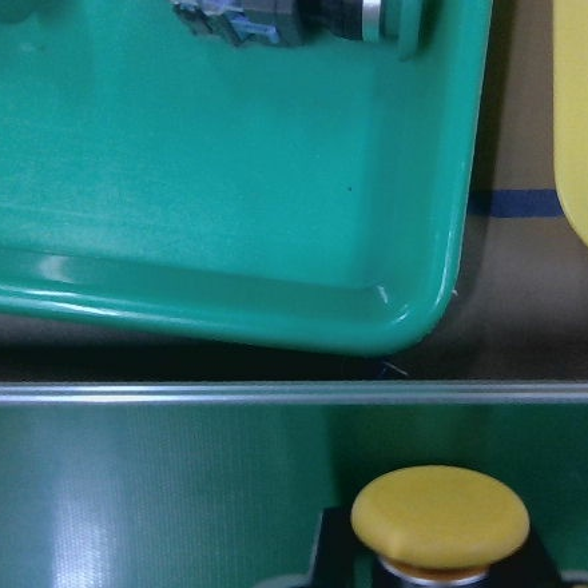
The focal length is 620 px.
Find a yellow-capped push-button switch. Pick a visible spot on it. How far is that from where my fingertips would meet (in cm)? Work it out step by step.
Where the fingertips would meet: at (422, 548), depth ≈ 16.0 cm
Yellow-capped push-button switch: at (433, 520), depth ≈ 13.2 cm
Ahead = object depth - fingertip depth = 13.2 - 16.0 = -2.8 cm
Right of the fingertips ≈ 0.1 cm
Down from the fingertips ≈ -1.6 cm
Total distance = sqrt(ahead^2 + right^2 + down^2) = sqrt((-2.8)^2 + 0.1^2 + (-1.6)^2) = 3.2 cm
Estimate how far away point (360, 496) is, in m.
0.14
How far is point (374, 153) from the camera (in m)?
0.22
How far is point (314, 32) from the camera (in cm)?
21.6
